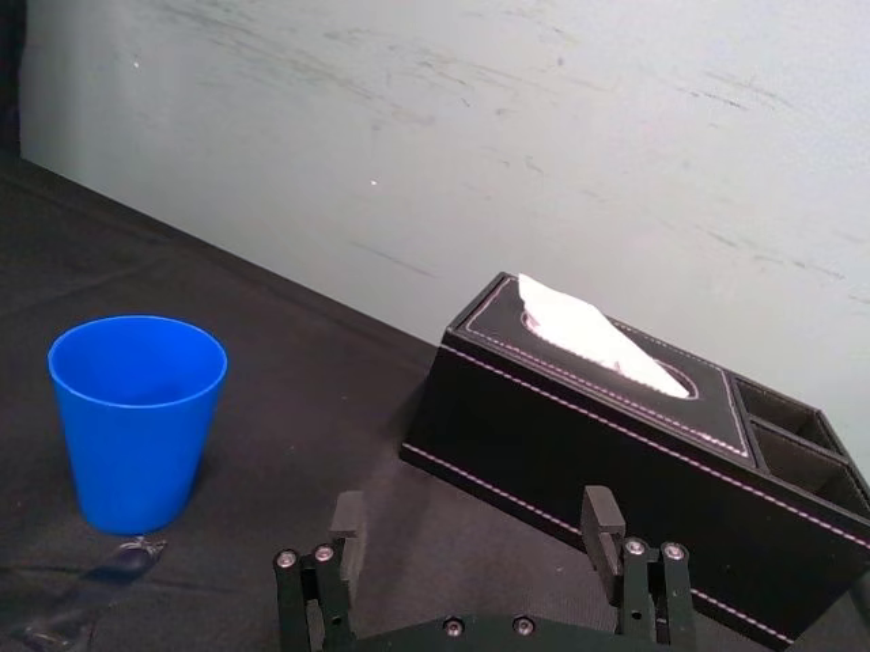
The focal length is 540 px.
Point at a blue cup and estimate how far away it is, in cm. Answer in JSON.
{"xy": [137, 379], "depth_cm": 24.9}
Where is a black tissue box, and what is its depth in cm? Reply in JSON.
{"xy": [736, 472], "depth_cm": 26.1}
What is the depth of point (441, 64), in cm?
62.7
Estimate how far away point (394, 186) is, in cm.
70.0
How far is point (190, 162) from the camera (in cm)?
79.3
